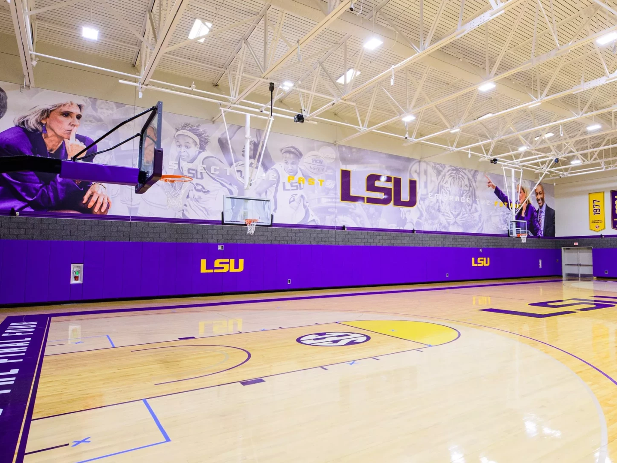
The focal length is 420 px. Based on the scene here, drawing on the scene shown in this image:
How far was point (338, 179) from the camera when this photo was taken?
14.9 meters

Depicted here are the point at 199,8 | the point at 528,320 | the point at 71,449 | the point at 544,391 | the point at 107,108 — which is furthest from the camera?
the point at 107,108

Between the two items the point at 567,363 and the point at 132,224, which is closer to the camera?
the point at 567,363

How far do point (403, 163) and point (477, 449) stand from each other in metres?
14.9

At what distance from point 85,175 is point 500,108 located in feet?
43.3

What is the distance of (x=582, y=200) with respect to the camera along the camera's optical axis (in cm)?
2066

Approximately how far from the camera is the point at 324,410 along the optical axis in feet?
10.6

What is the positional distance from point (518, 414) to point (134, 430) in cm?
278

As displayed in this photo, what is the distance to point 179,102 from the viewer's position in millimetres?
12369

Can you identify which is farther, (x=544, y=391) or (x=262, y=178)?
(x=262, y=178)

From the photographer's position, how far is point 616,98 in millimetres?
12577

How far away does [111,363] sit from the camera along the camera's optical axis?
16.1 ft

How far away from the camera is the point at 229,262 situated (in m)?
12.9

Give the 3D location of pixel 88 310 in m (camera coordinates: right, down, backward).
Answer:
(-4.77, 1.73, -9.62)

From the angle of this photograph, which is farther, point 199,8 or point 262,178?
point 262,178

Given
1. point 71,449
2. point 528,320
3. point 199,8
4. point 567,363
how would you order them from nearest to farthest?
point 71,449
point 567,363
point 528,320
point 199,8

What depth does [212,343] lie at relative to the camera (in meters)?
5.89

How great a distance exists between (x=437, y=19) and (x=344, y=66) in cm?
290

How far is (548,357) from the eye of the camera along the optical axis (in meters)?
4.70

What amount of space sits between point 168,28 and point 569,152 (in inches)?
741

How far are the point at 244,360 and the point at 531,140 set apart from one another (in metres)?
16.2

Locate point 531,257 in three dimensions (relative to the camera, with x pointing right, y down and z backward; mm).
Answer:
(11463, 1310, -20355)

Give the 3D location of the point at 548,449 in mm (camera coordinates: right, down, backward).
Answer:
(1495, 1354, -2450)
